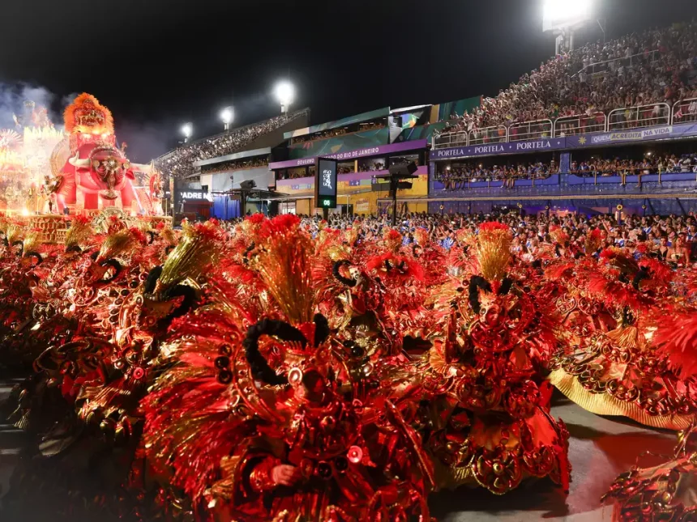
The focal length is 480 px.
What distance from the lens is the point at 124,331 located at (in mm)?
2721

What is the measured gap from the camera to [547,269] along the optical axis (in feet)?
17.0

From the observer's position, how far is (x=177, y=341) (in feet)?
5.43

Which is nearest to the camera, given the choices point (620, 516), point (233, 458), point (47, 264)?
point (233, 458)

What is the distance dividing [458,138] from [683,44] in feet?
22.6

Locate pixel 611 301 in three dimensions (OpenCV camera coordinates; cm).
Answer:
(213, 33, 393)

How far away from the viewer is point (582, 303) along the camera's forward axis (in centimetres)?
450

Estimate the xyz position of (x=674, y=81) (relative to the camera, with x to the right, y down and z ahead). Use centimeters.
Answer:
(849, -468, 1262)

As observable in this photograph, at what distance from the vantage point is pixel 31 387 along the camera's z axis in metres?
3.19

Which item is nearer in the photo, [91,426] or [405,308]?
[91,426]

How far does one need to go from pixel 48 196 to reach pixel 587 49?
1723 centimetres

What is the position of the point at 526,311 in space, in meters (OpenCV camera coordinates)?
(0.89, 0.26, 2.43)

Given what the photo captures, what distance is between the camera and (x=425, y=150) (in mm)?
19641

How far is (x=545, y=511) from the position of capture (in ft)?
7.61

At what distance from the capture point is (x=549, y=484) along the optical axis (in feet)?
8.32

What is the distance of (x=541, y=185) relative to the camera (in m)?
14.3

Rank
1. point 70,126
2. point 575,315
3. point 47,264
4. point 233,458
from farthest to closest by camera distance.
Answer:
point 70,126
point 47,264
point 575,315
point 233,458

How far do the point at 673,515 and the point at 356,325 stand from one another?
2254 mm

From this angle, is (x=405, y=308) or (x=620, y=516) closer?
(x=620, y=516)

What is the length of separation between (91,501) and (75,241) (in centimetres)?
418

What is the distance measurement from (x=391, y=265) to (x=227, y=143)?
118 ft

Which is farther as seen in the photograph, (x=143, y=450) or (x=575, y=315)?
(x=575, y=315)

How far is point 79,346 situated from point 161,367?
1.84 feet
